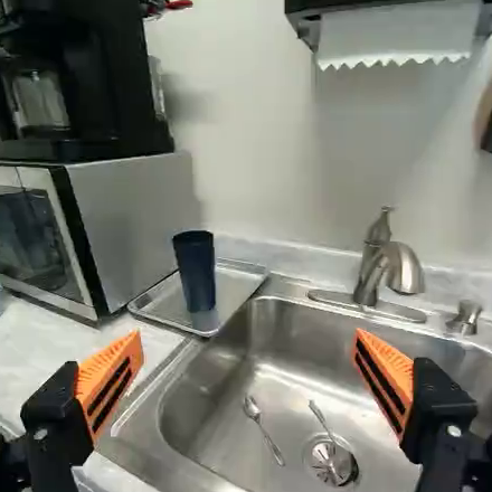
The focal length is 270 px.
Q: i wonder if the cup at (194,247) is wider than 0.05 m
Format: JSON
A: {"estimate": true}
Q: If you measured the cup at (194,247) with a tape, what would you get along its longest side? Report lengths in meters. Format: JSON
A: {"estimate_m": 0.179}
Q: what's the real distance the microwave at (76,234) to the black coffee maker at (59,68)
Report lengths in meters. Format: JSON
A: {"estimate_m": 0.332}
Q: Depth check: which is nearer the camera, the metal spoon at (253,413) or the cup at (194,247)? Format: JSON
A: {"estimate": "cup"}
